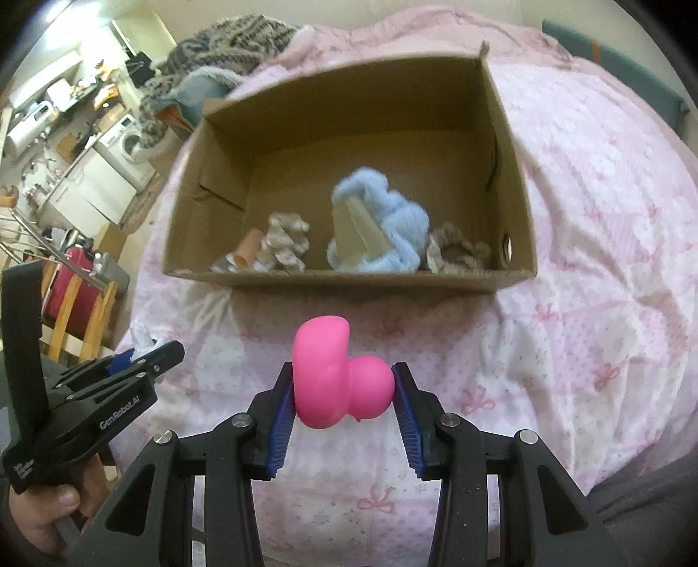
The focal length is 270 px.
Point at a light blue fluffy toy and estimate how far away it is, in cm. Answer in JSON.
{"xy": [403, 221], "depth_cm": 17.0}
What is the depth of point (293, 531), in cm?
13.6
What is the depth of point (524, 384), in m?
0.15
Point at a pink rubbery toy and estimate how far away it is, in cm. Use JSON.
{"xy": [333, 384], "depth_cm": 9.1}
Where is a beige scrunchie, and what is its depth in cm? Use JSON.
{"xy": [476, 257], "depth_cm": 20.6}
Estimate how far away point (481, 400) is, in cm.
16.0
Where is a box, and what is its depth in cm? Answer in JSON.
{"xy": [425, 121], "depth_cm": 22.2}
